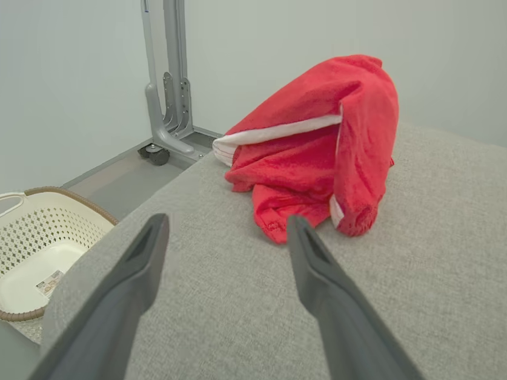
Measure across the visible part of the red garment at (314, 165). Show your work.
Actual size ≈ 12.1 cm
Opposite edges: (254, 207), (397, 109)
Size in pixels = √((397 − 254)² + (207 − 109)²) = 173 px
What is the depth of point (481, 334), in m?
0.176
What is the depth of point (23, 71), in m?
0.595
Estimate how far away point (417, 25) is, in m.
0.579
